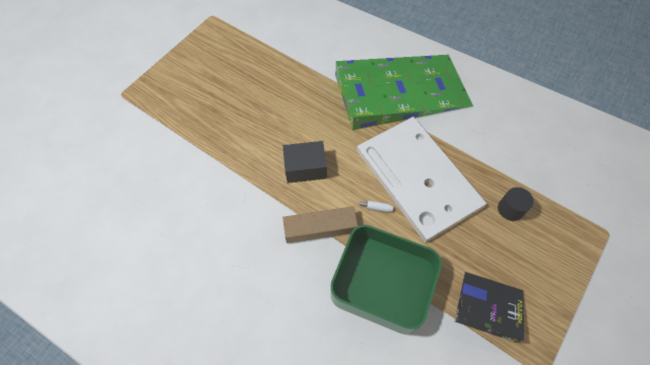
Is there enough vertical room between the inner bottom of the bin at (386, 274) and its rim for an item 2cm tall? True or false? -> true
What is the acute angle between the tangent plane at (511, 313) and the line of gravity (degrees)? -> 70
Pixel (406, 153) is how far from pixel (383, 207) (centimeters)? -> 9
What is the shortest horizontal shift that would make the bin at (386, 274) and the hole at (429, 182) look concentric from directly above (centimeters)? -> 14
